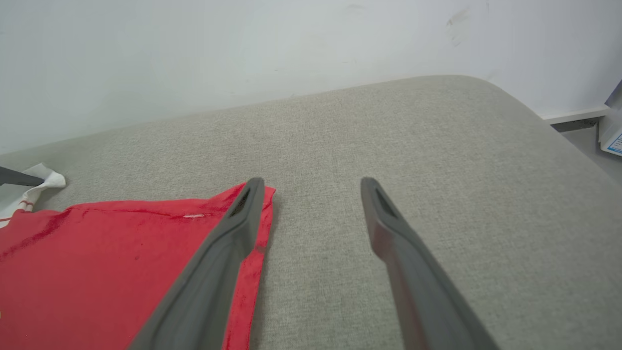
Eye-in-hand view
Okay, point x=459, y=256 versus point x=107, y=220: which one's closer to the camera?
point x=459, y=256

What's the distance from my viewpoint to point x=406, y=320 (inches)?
2.6

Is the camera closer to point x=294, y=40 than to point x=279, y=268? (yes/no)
no

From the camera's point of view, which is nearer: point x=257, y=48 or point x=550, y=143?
point x=550, y=143

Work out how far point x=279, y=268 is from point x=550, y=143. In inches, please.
11.7

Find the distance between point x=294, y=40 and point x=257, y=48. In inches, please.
3.0

